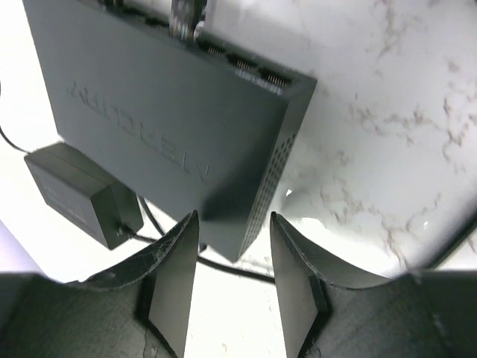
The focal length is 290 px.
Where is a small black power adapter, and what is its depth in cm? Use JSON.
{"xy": [75, 186], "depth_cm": 21.7}
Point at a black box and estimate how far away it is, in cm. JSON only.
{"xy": [194, 123], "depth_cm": 12.0}
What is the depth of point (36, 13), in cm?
14.9
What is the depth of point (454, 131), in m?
0.091
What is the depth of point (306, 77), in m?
0.107
